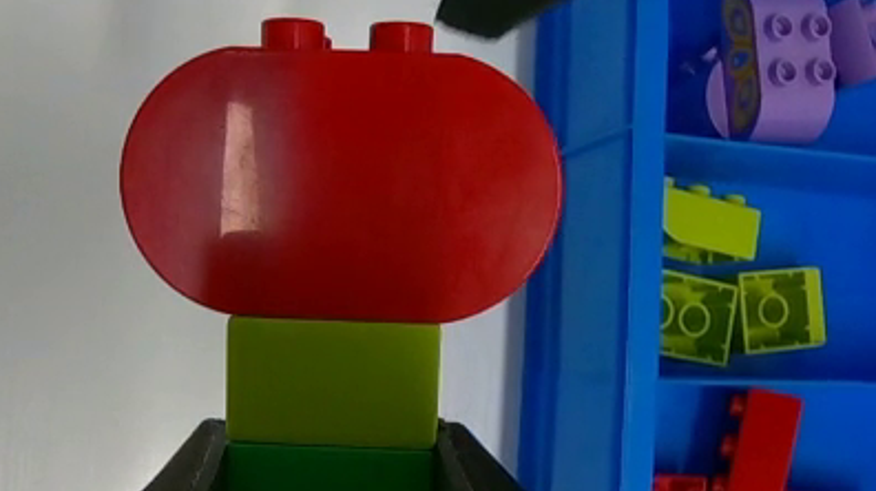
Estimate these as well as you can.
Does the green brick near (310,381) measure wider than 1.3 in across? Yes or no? no
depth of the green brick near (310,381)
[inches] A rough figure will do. It's about 5 in away.
